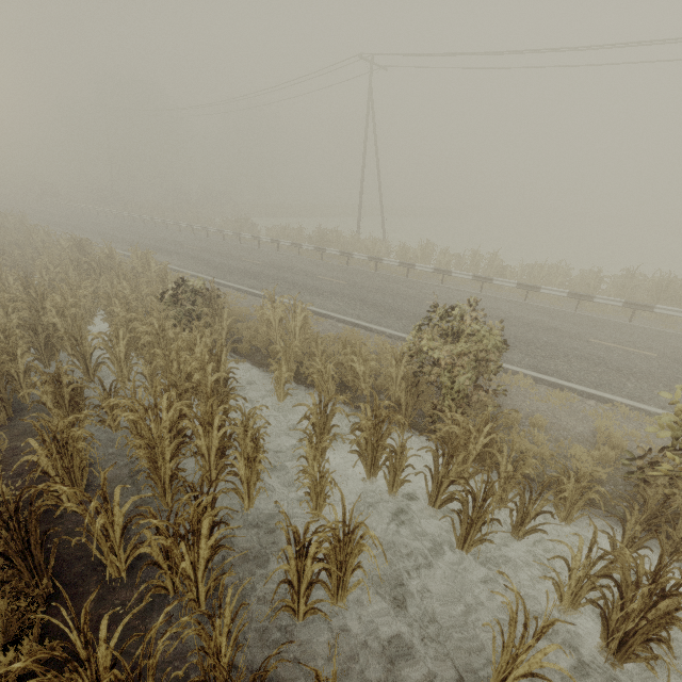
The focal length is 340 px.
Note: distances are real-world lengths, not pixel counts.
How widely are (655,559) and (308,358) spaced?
26.3ft

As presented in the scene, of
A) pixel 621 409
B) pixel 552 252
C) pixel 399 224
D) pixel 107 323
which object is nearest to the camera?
pixel 621 409

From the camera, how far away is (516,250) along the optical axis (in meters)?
34.4

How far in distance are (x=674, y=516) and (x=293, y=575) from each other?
538 centimetres

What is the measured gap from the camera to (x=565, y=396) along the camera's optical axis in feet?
28.1

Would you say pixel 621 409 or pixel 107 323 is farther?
pixel 107 323

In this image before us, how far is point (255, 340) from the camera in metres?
10.9

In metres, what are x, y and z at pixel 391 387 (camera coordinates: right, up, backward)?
(1.18, -1.08, -7.93)

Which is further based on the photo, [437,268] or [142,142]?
[142,142]

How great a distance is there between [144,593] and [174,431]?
96.1 inches

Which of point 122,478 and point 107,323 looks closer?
point 122,478

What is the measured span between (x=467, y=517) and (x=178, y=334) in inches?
305

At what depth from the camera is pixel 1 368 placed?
6957 mm

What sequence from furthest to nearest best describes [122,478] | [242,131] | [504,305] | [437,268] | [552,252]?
[242,131] → [552,252] → [437,268] → [504,305] → [122,478]

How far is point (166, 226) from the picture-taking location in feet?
102

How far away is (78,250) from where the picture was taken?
51.0 ft

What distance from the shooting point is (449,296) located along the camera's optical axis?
1535 cm

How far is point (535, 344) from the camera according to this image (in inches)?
432

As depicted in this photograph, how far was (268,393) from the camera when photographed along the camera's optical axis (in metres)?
8.79
